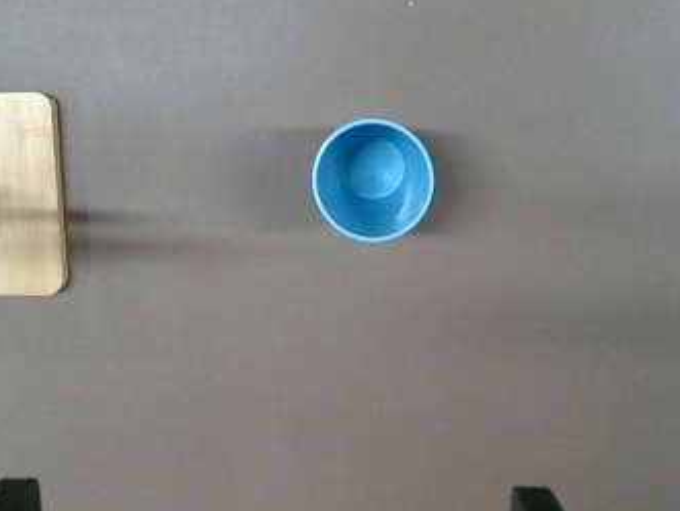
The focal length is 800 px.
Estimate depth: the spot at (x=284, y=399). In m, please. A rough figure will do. 0.65 meters
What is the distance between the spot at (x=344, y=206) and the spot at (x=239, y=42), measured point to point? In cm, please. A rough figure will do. 15 centimeters
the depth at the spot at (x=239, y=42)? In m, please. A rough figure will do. 0.60 meters
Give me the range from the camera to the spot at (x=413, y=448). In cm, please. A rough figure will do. 66 centimeters
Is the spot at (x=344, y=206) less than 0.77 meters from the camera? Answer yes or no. Yes
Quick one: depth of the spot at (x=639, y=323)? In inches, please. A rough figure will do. 25 inches
